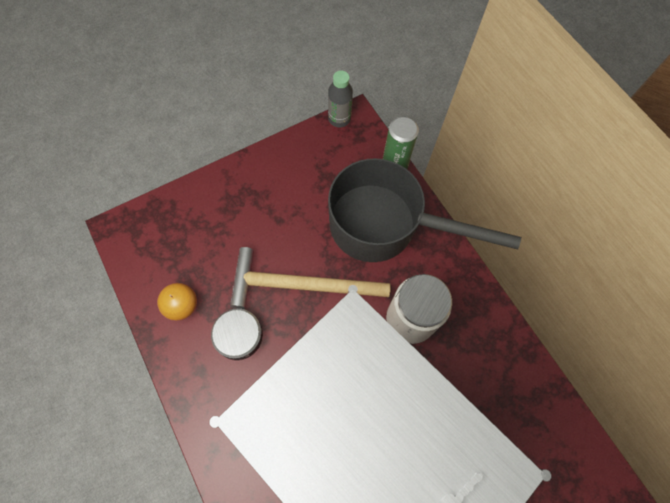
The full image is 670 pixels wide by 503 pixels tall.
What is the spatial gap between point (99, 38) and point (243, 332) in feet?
6.588

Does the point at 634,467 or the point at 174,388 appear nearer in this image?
the point at 174,388

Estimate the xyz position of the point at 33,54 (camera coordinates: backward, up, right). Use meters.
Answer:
(-2.151, 0.891, -1.369)

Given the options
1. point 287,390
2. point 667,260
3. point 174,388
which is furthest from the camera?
point 667,260

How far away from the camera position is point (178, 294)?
0.805 m

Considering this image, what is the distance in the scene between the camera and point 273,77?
212.7cm

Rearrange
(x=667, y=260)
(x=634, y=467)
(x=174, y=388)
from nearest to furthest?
(x=174, y=388), (x=667, y=260), (x=634, y=467)

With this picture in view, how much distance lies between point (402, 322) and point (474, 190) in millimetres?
803

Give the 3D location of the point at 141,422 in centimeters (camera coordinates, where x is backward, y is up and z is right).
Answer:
(-159.8, -57.7, -65.0)

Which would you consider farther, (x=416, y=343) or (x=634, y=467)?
(x=634, y=467)

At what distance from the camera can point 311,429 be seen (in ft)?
1.390

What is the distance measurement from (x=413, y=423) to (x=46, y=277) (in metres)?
1.773

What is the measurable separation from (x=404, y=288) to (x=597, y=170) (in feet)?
1.725

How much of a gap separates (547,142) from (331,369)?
2.773 feet

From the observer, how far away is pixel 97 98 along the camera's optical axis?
207.0 cm

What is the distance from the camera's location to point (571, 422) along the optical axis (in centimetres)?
79.7

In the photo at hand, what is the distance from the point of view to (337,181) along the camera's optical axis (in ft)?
2.837

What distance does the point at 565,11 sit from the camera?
229.9 centimetres

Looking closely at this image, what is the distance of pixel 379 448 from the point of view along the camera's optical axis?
1.375 ft

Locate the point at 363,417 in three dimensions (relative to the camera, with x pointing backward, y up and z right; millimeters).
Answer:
(-428, -149, 26)

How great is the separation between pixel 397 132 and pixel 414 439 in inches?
22.22

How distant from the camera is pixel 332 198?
885 mm

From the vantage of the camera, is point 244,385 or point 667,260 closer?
point 244,385
